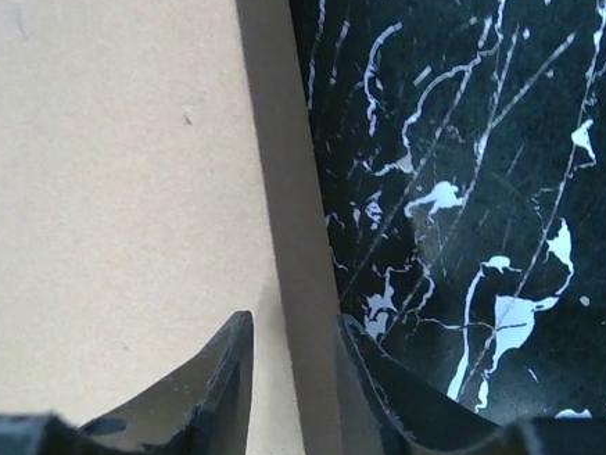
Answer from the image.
Determine the additional camera distance of the spot at (445, 31) over the spot at (169, 405).
Answer: 4.3 inches
How far is the spot at (499, 279) from where the picture was taken?
Answer: 7.2 inches
At what distance from the camera does the spot at (174, 135) appear?
Answer: 6.7 inches
please estimate depth for the spot at (412, 218)
Answer: 7.8 inches
Using depth, how far is the spot at (83, 235) from the spot at (174, 135)?
Answer: 2.0 inches
How far back from the lens is the spot at (300, 36)?
Answer: 8.6 inches
Judging from the image, how far is the spot at (169, 405) from the spot at (445, 31)?
Answer: 6.3 inches
